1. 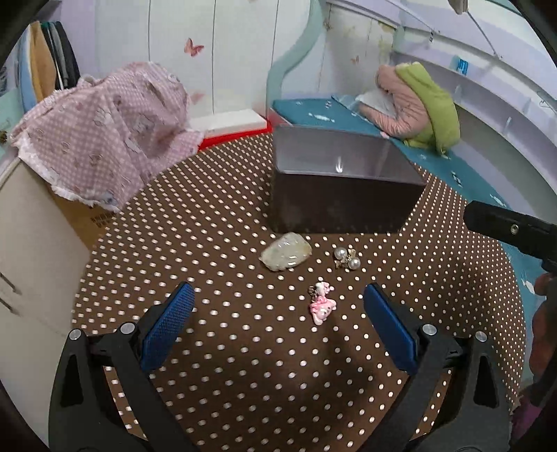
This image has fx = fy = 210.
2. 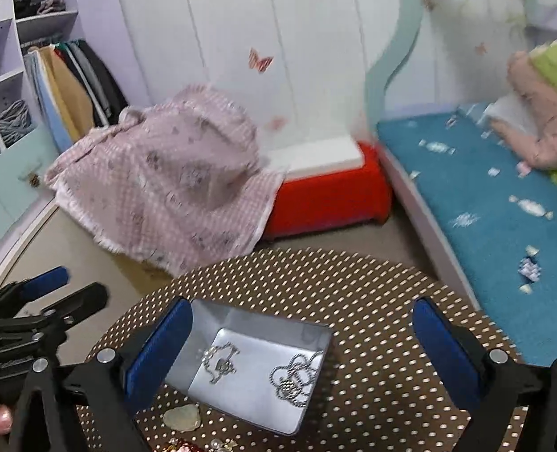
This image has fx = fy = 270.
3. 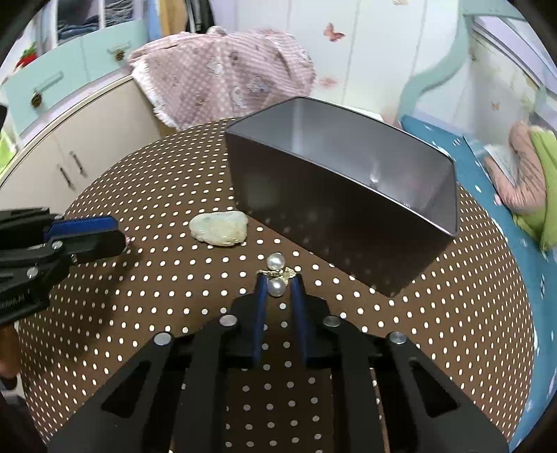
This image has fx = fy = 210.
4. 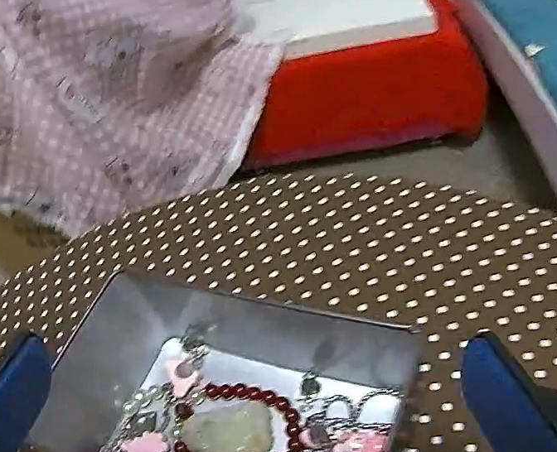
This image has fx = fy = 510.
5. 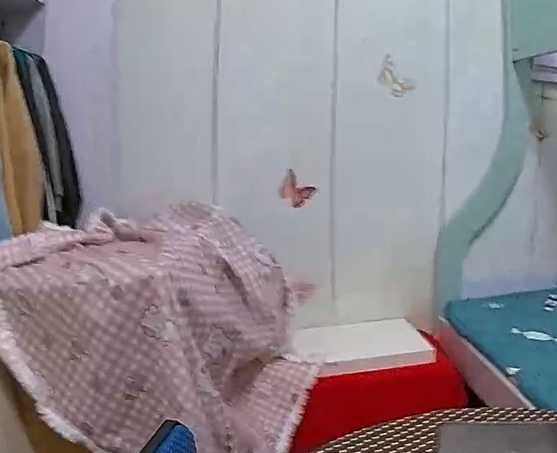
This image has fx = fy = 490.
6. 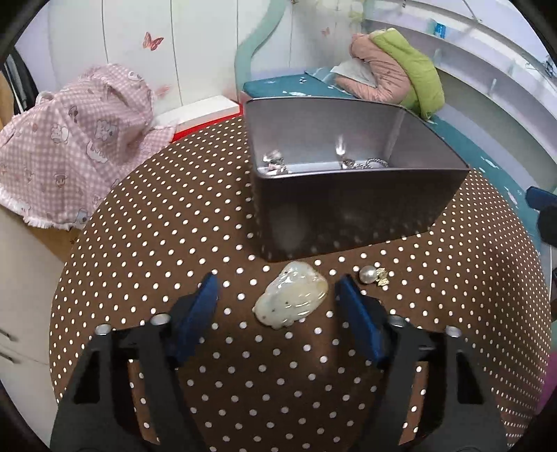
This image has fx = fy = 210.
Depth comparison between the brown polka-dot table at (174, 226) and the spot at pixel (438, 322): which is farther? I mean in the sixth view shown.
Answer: brown polka-dot table at (174, 226)
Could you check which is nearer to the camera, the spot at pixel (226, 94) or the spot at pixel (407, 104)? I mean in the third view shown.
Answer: spot at pixel (226, 94)
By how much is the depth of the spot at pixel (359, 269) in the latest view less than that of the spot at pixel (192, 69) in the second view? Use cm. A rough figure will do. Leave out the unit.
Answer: 106
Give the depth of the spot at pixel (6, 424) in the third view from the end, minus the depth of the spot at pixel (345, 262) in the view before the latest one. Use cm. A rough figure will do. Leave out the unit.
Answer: -163
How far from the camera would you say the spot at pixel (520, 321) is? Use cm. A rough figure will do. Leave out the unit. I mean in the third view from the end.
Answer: 24
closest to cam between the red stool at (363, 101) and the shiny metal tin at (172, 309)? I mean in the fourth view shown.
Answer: shiny metal tin
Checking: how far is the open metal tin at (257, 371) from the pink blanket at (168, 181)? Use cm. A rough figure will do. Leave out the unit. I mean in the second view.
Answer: 71
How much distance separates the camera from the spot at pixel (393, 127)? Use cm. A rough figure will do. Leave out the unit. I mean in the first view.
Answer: 107
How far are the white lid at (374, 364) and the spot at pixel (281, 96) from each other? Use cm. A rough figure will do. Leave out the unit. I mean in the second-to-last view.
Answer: 92
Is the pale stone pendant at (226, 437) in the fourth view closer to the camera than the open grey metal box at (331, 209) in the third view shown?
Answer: No
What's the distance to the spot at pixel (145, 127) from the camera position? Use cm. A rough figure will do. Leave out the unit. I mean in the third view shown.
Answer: 78
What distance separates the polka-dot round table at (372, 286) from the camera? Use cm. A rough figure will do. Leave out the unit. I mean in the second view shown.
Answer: 29
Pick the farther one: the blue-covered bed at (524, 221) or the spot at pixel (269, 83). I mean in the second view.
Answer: spot at pixel (269, 83)
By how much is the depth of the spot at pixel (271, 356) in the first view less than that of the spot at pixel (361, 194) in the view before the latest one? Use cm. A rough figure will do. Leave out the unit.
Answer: 155
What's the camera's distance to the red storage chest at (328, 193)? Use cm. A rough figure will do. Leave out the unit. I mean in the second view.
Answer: 123
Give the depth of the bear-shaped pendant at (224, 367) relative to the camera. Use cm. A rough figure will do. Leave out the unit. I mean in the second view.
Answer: 26
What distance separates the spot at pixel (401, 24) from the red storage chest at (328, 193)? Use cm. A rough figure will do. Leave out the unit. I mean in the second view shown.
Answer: 95
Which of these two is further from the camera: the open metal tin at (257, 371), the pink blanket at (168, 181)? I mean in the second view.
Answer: pink blanket
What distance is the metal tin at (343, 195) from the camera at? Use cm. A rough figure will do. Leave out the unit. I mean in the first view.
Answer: 17
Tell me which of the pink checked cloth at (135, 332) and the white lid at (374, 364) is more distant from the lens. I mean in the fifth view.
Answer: white lid
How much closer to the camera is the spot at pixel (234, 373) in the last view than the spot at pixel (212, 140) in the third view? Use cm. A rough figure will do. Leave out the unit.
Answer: 15
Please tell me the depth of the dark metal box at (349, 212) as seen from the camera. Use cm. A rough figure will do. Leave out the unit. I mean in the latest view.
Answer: 11
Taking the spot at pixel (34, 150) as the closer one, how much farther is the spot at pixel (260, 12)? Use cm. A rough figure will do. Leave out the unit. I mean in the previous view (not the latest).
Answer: 36
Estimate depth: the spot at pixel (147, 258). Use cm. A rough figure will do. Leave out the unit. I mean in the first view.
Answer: 17
